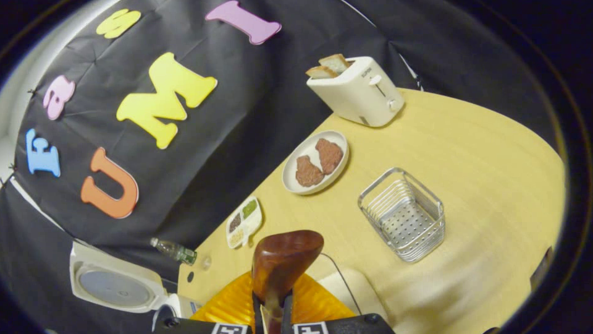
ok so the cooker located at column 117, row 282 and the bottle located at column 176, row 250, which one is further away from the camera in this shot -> The bottle.
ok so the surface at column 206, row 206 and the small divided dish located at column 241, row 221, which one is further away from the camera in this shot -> The surface at column 206, row 206.
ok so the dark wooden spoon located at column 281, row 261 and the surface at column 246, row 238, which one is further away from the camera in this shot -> The surface at column 246, row 238.
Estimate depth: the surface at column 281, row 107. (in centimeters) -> 71.4 cm.
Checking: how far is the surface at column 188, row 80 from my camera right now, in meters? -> 0.588 m.
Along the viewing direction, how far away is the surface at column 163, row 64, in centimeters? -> 52.9 cm.
